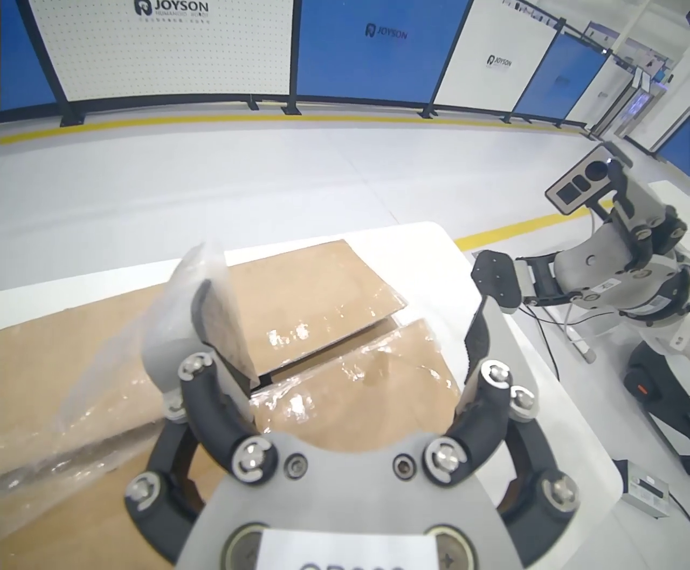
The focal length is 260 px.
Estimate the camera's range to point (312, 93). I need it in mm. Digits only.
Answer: 2074
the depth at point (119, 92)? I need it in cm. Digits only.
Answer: 152.2
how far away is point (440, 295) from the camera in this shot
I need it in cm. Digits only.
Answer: 48.2
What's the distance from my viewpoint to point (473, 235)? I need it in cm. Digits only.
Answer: 167.3
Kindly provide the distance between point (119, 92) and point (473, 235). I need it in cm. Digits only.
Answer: 247.1
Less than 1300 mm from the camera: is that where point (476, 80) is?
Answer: No.
